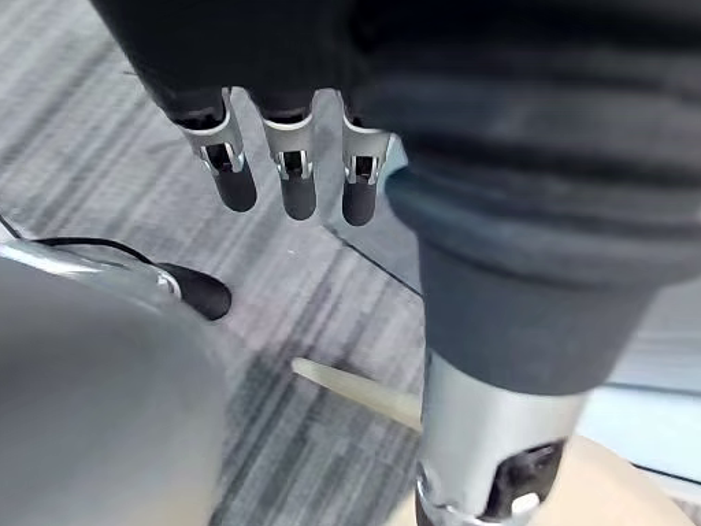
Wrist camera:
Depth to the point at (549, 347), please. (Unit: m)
0.060 meters

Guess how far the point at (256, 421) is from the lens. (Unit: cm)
54.1 centimeters

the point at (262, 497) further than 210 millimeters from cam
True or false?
true

